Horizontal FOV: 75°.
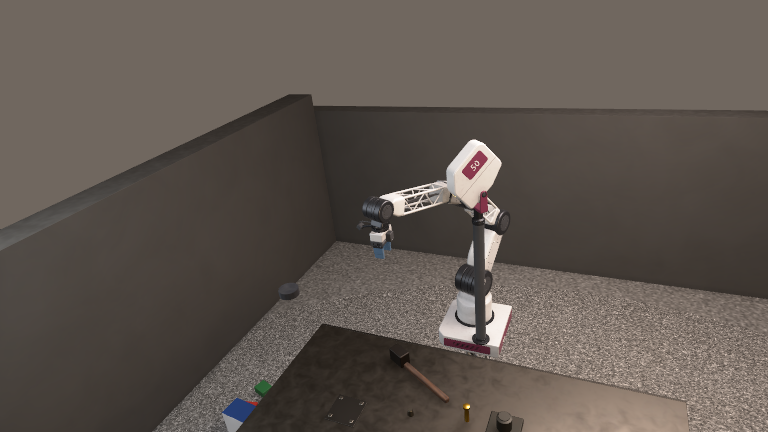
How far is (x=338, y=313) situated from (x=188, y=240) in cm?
133.9

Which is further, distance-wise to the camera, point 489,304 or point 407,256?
point 407,256

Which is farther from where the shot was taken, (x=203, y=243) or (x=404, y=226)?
(x=404, y=226)

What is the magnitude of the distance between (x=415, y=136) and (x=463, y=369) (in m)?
2.346

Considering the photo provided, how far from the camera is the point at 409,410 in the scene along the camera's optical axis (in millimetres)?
2075

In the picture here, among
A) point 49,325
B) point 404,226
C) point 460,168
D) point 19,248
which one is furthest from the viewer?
point 404,226

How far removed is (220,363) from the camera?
143.31 inches

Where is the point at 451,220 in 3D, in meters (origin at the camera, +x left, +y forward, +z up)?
(-0.597, 4.423, -0.040)

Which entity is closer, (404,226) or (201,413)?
(201,413)

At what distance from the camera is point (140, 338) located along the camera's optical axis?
2.992 meters

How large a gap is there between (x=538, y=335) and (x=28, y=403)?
3.043 metres

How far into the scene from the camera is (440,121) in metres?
4.037

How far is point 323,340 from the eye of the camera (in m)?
2.565

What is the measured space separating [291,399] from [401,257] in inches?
100.32

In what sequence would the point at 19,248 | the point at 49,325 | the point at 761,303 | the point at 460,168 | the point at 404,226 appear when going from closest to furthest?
the point at 460,168, the point at 19,248, the point at 49,325, the point at 761,303, the point at 404,226

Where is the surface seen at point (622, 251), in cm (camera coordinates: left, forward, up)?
(-187.1, 392.0, -27.9)

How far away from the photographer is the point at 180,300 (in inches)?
127.99

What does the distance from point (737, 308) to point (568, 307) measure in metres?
1.157

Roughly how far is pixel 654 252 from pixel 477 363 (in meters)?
2.264

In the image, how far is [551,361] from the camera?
130.78 inches

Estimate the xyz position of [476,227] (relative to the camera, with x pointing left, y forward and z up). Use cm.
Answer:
(-41.7, 225.4, -5.2)

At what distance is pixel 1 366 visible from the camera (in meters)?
2.298

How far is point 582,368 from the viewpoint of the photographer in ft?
10.629
